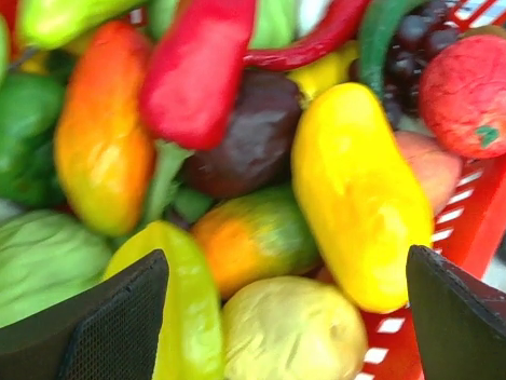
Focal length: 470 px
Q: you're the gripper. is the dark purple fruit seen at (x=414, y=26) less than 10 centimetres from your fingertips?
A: no
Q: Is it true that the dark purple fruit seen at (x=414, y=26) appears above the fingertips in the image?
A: yes
